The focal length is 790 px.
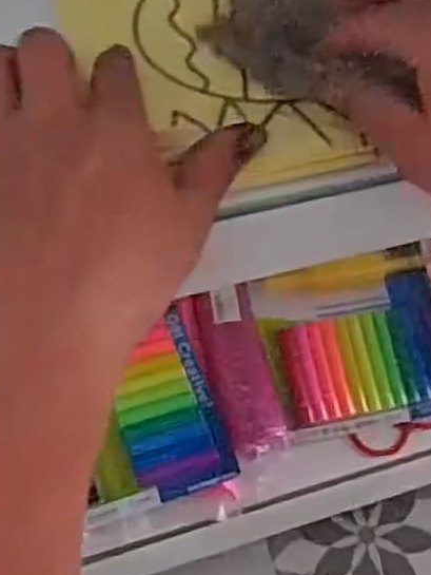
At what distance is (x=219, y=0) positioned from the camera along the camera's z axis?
0.382 meters

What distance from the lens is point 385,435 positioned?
2.123 feet

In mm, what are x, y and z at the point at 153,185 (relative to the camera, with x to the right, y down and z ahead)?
(-22, -36, 284)

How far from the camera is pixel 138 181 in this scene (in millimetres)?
281

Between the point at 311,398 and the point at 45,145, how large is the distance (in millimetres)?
407

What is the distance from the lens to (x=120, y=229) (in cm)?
27.3

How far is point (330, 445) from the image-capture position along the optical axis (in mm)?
637

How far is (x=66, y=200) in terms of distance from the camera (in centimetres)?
27.3

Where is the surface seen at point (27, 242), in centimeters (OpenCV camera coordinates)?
(-6.3, -1.5, 27.1)

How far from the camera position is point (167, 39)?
1.210 feet

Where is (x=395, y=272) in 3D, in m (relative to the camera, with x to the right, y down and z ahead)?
(0.158, -0.012, 0.684)

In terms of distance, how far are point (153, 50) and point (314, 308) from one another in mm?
343

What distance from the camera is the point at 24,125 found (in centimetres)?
29.1

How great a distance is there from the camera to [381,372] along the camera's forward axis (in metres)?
0.655

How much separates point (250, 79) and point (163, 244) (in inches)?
4.27

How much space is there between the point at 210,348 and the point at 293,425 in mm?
93
